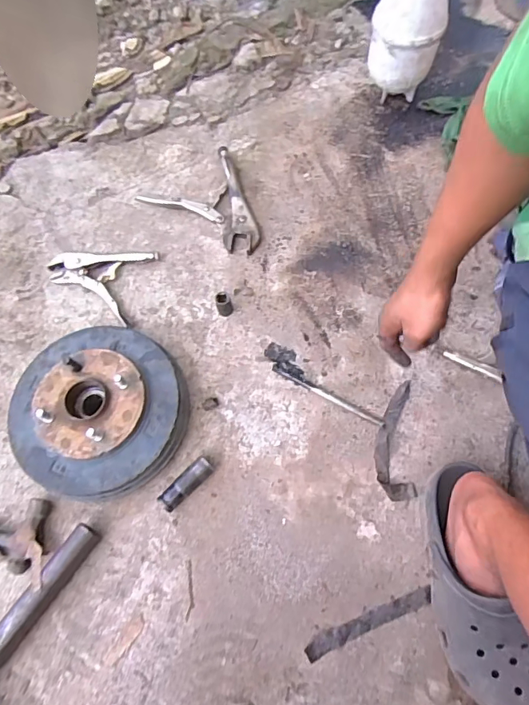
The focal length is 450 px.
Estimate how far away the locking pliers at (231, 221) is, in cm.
74.8
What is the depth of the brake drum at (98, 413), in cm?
60.2
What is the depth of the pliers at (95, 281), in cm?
72.0
